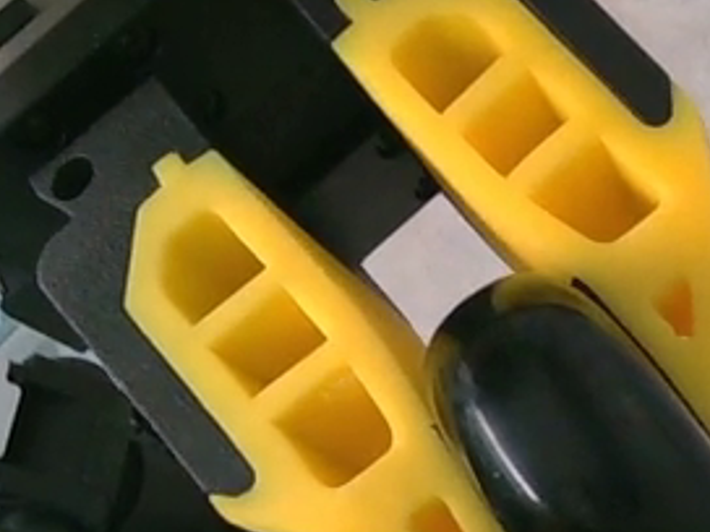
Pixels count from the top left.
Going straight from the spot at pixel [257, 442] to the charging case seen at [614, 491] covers 4.2 cm.
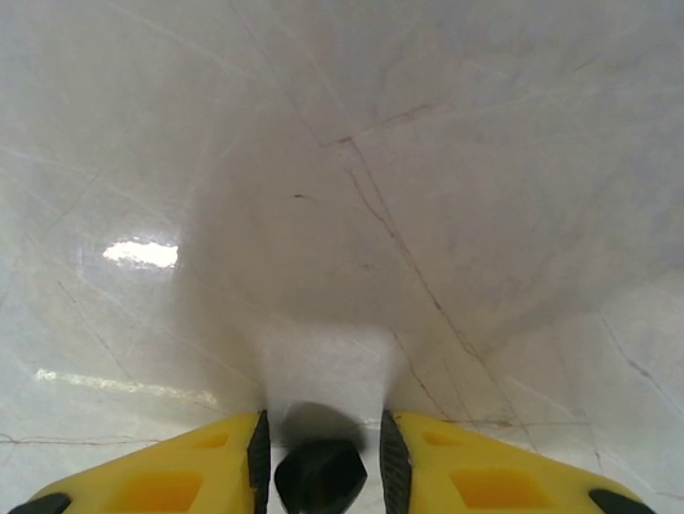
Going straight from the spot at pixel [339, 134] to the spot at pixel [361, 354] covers 3.7 cm.
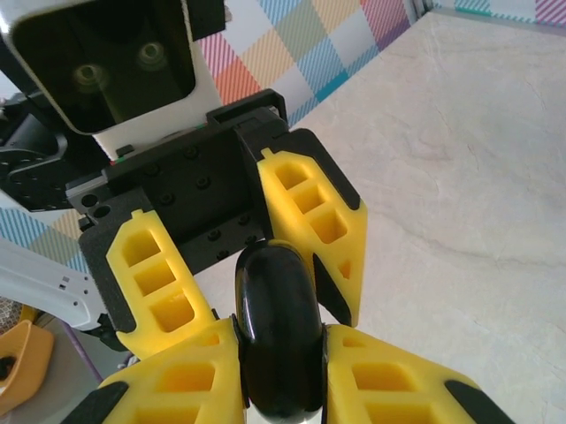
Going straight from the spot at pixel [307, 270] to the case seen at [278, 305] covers 1.4 cm.
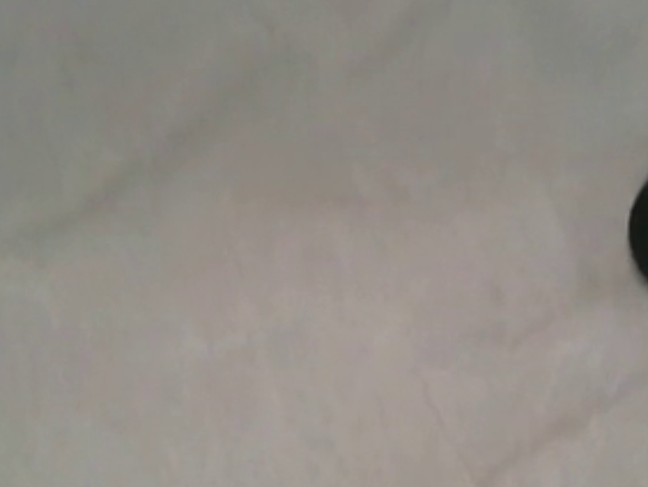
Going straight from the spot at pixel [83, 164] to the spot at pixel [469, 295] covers 17.3 cm.
